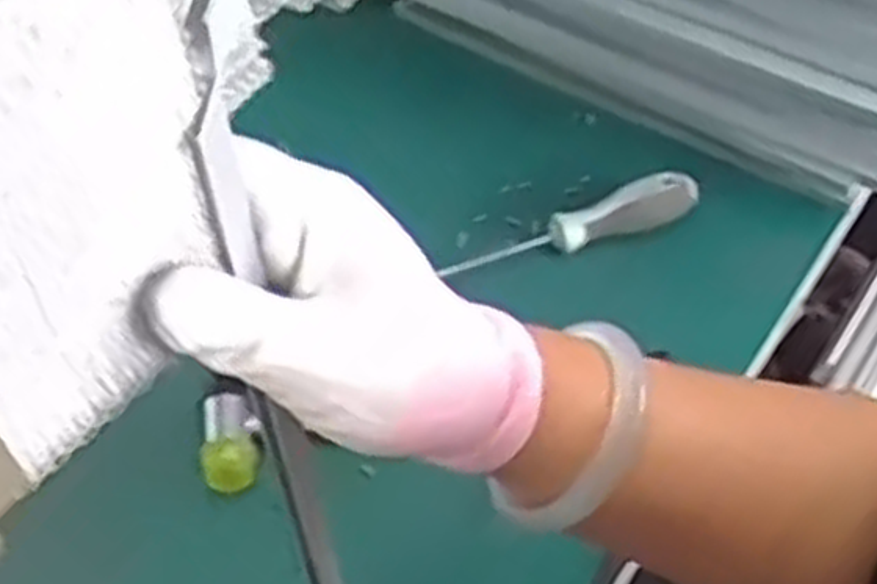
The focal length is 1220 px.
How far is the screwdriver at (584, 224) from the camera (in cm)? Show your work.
Edge pixels: (446, 278), (695, 180)
Actual span across the line of sight ≈ 15.5 cm
Apparent span = √((695 − 446)² + (278 − 180)²) = 268 px
Distance = focal length × actual span ÷ apparent span = 1220 × 15.5 ÷ 268 = 70.6 cm
